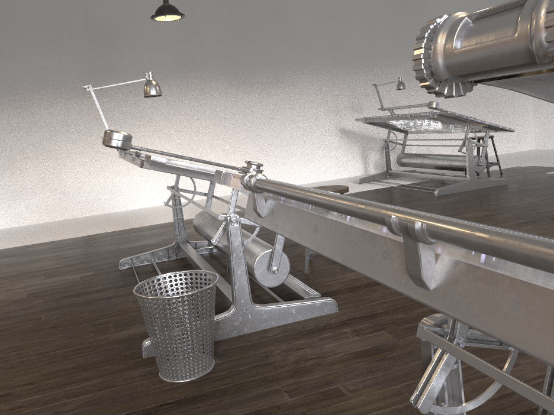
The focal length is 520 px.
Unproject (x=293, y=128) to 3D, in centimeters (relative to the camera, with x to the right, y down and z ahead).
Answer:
(26, -120, 789)

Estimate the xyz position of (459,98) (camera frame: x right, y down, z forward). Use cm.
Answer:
(309, -186, 885)

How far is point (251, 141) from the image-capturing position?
7688mm

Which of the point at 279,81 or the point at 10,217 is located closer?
the point at 10,217

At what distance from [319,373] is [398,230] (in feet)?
5.95

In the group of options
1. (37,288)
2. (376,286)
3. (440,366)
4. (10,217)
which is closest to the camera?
(440,366)

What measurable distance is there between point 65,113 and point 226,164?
89.6 inches

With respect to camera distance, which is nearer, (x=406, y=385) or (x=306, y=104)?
(x=406, y=385)

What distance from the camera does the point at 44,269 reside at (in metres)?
4.25

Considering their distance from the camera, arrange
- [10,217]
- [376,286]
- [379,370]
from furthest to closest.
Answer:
[10,217] > [376,286] > [379,370]

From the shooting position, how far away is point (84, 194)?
275 inches

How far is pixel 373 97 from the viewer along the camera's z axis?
326 inches

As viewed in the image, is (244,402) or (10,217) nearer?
(244,402)

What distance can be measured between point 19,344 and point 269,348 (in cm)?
133

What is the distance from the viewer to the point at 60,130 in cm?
677

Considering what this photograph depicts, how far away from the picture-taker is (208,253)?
4233mm

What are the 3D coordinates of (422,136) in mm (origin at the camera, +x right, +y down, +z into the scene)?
(2426, -1178, 8693)

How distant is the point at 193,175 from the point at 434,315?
159cm

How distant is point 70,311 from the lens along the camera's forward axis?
3.14 meters

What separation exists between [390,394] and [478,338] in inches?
36.2

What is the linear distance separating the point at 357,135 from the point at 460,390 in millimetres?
7412

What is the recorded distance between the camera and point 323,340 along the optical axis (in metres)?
2.39

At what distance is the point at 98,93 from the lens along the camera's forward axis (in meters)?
6.88
